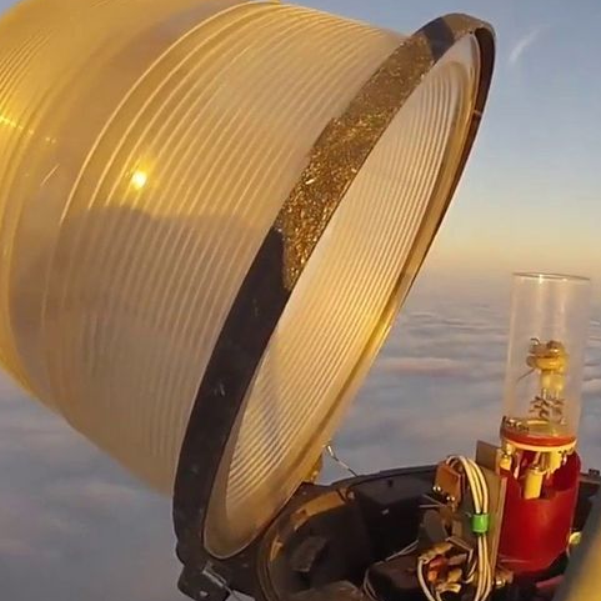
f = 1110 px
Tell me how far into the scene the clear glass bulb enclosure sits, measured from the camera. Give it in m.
I'd say 0.83 m.
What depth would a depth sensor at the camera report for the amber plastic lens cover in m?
Approximately 0.64 m.
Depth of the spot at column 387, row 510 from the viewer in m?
I'd estimate 0.91 m.
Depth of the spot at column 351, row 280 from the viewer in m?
That's 0.86 m.
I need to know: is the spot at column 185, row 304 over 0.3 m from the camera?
Yes.
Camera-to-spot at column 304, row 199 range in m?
Its depth is about 0.61 m.
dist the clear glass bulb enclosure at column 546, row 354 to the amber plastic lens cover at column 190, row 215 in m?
Around 0.31 m.
